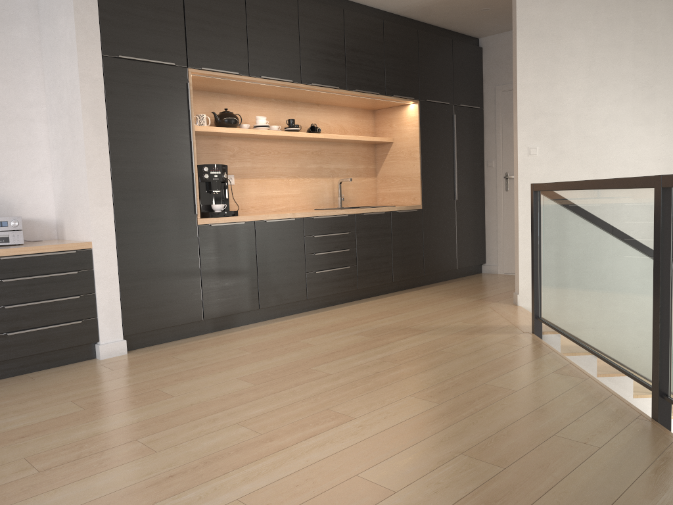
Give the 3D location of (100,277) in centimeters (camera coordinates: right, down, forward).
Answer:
(-149, 16, 367)

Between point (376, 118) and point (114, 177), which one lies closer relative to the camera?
point (114, 177)

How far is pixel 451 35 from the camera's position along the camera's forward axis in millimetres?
6291

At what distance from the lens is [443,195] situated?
6225 millimetres

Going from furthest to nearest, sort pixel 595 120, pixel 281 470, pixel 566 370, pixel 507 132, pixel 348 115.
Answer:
pixel 507 132 > pixel 348 115 > pixel 595 120 > pixel 566 370 > pixel 281 470

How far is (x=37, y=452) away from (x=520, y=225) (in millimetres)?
3810

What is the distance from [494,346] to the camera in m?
3.64

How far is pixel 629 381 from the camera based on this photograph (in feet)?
13.1

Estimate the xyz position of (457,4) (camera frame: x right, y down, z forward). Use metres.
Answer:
(1.13, -2.31, 5.43)

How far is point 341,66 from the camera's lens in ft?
16.7

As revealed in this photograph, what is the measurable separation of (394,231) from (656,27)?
2.74 metres

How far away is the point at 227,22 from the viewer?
426cm

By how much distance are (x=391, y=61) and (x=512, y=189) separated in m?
2.09

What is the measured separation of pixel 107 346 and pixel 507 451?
2.60 m

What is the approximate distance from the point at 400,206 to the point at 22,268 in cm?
345

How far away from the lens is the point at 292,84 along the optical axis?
15.5 feet

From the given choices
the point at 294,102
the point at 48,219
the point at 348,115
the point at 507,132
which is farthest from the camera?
the point at 507,132

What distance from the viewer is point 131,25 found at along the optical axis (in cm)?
375

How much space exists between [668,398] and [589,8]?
349 cm

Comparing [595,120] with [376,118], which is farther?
[376,118]

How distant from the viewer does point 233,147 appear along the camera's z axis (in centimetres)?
504

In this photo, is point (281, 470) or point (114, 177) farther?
point (114, 177)

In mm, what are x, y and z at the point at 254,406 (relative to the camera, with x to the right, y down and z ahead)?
(-386, 724, 2751)
